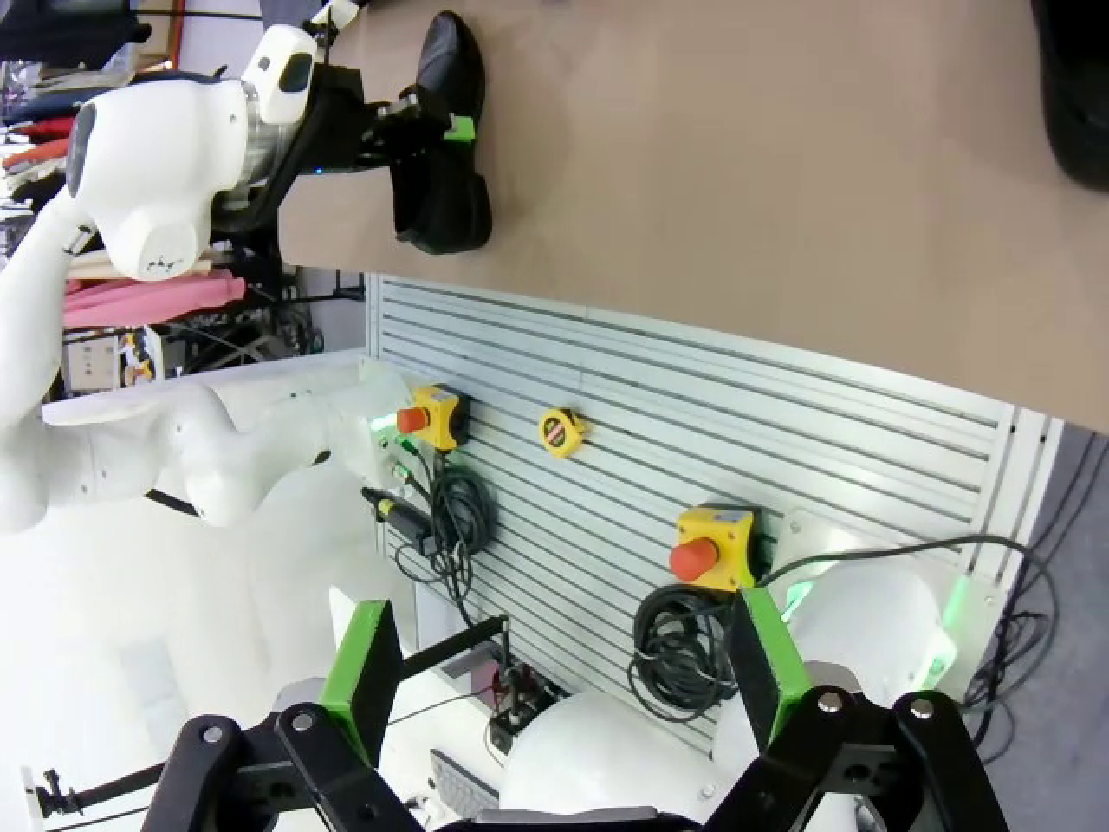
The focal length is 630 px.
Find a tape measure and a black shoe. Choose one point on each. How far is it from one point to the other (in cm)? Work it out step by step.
Tape measure: pixel (560, 425), depth ≈ 78.5 cm
Black shoe: pixel (441, 198), depth ≈ 56.9 cm
Difference in the image plane ≈ 24.4 cm
Depth difference = 78.5 - 56.9 = 21.6 cm
Straight-line distance = sqrt(difference in the image plane^2 + depth difference^2) = sqrt(24.4^2 + 21.6^2) = 32.6 cm
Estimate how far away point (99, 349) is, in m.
2.747
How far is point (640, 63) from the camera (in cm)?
46.3
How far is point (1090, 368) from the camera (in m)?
0.286
